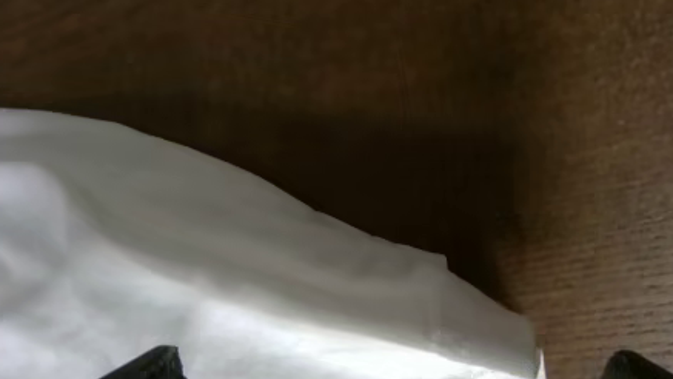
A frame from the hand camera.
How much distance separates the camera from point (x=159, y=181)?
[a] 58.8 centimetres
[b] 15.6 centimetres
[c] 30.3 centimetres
[b] 15.6 centimetres
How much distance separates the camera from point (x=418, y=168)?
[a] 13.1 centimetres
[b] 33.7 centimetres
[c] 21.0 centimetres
[a] 13.1 centimetres
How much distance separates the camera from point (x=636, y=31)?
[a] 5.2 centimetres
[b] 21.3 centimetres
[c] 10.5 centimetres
[c] 10.5 centimetres
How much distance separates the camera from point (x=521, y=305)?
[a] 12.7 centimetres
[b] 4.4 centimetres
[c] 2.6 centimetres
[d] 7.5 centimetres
[a] 12.7 centimetres
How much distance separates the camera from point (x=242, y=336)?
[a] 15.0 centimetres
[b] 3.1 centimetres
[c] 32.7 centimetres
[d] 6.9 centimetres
[a] 15.0 centimetres
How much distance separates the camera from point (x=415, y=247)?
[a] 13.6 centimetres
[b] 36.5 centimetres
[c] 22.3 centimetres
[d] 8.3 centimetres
[a] 13.6 centimetres
